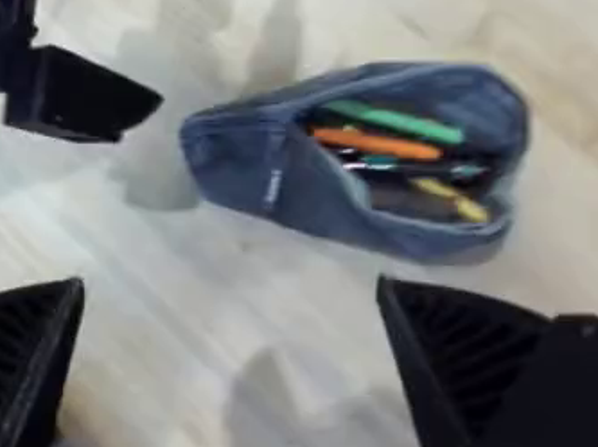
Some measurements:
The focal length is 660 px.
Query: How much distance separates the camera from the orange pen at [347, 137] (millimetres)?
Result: 439 mm
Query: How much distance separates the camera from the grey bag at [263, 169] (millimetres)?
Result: 443 mm
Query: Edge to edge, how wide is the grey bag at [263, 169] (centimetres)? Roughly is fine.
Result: 12 cm
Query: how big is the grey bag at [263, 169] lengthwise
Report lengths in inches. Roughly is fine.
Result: 9 in
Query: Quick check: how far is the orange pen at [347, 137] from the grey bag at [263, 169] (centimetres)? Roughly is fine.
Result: 6 cm
